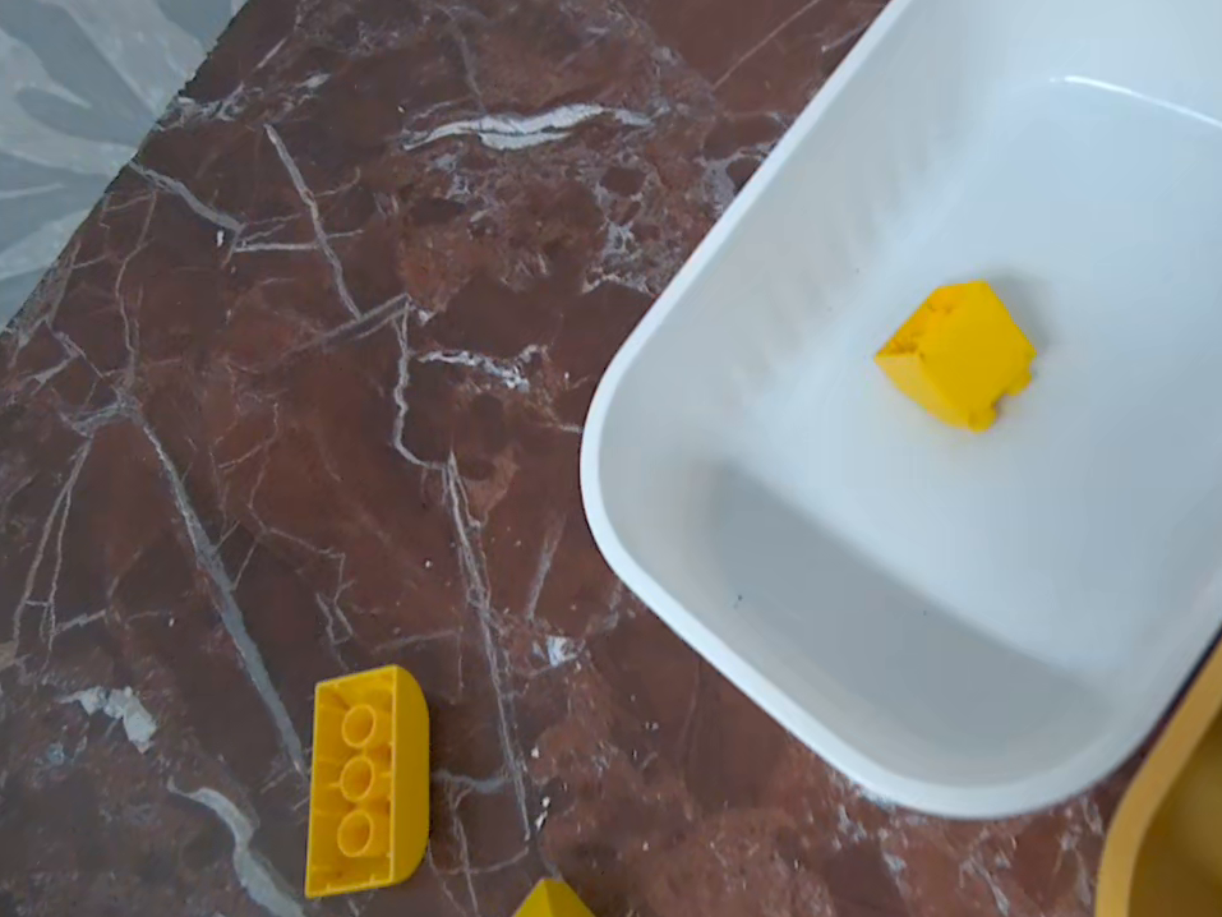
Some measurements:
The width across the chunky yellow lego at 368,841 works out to four centimetres.
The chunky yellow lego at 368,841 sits twenty-eight centimetres from the camera.
